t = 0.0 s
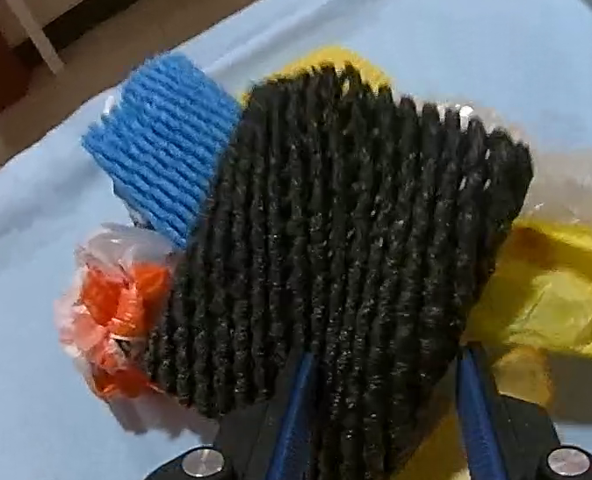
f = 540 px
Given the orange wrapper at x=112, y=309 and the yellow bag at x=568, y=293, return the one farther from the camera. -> The orange wrapper
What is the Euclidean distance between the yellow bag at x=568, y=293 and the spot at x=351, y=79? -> 2.9 inches
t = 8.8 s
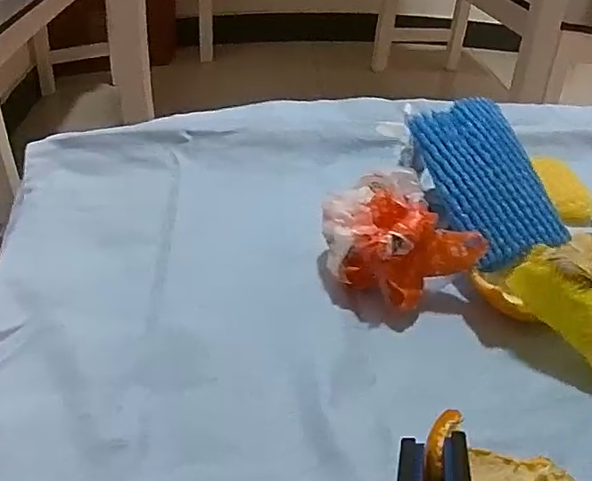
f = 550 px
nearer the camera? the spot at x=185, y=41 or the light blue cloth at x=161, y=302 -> The light blue cloth at x=161, y=302
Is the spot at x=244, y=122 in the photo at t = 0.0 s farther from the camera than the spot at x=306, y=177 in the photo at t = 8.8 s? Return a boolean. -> False
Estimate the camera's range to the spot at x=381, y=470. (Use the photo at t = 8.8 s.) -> 7.0 inches
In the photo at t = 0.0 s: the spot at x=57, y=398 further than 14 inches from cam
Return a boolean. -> False
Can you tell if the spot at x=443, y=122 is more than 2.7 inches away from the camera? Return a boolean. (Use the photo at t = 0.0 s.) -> True
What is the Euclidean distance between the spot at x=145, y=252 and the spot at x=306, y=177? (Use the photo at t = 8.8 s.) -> 3.9 inches
